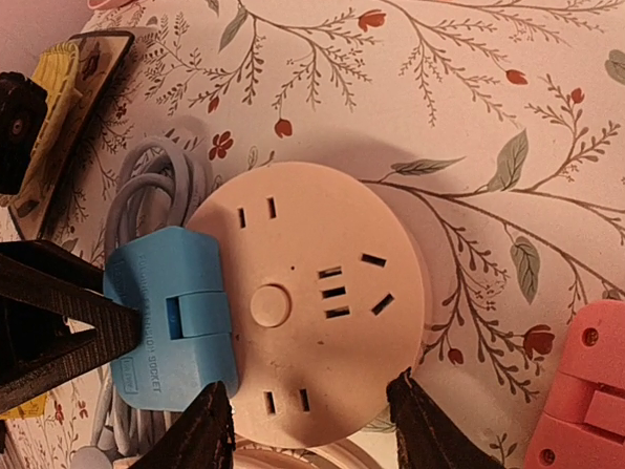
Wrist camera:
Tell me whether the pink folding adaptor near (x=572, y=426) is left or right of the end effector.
right
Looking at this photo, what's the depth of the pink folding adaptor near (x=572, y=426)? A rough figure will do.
7 cm
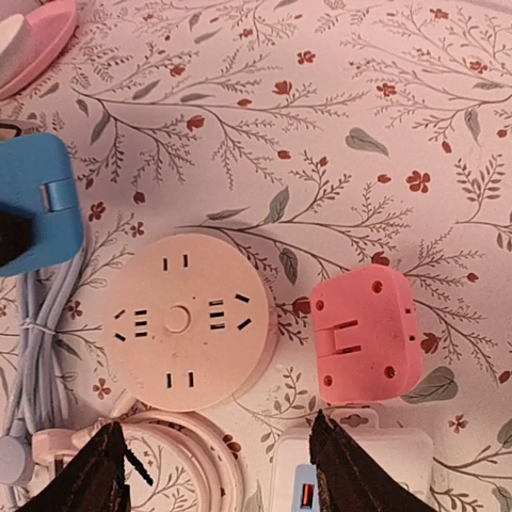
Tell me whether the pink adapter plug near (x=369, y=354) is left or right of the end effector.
right
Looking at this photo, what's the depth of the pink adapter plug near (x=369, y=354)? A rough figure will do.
15 cm
